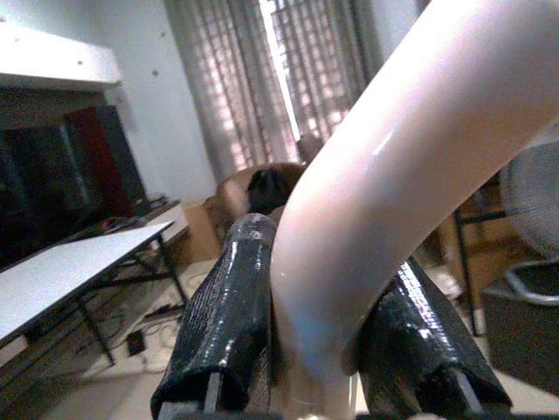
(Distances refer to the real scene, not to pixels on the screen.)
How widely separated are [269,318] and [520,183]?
1.019m

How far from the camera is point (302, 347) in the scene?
0.215 ft

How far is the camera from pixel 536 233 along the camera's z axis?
34.84 inches

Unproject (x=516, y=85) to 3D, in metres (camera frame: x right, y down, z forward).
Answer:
(0.048, -0.025, 0.072)

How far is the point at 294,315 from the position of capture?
0.064 meters

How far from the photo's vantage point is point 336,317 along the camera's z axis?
6.2cm

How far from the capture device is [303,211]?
2.50 inches

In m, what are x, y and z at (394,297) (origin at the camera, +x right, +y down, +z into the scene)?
(0.021, 0.017, 0.065)

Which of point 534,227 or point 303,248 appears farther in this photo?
point 534,227

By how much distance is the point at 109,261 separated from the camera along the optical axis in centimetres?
112.3

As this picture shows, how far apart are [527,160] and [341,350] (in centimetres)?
102.0

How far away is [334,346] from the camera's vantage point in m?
0.065

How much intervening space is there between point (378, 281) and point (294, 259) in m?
0.015

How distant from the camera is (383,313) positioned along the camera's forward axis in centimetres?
6.4

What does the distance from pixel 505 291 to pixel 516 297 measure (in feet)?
0.136

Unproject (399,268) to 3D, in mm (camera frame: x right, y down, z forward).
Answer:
(21, 11, 64)

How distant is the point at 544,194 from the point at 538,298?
26.6cm

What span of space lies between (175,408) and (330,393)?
30 millimetres

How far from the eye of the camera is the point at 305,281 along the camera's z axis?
0.062m
